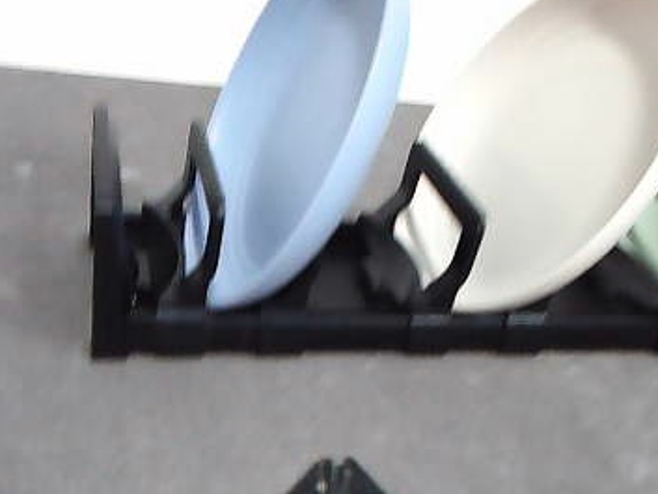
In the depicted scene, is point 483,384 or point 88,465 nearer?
point 88,465

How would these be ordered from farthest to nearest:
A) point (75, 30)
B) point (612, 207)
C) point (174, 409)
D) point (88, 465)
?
point (75, 30), point (612, 207), point (174, 409), point (88, 465)

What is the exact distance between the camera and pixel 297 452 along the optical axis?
364 millimetres

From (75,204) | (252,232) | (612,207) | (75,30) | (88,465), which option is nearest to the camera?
(88,465)

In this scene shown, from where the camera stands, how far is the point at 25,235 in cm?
48.4

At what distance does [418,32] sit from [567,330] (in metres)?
0.414

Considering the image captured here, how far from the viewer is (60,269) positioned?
459 millimetres

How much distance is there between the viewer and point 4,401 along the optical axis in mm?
361

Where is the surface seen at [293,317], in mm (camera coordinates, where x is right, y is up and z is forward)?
(-18, -35, 420)

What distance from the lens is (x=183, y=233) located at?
467 mm

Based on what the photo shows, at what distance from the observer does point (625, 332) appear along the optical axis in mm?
477

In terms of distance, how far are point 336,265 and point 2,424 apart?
8.65 inches

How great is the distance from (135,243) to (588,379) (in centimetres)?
25.9

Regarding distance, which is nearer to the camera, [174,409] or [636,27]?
[174,409]

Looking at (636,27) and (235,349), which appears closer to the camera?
(235,349)

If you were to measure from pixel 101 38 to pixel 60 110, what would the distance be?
0.350ft

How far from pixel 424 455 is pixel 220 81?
19.07 inches

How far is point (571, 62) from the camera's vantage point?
1.634ft

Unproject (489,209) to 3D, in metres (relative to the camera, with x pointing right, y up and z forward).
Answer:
(0.093, 0.021, 0.494)

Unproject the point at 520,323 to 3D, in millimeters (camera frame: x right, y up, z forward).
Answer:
(104, -41, 454)

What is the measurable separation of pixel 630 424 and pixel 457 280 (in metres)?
0.113

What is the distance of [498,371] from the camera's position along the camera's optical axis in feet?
1.459

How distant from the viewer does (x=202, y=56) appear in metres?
0.756
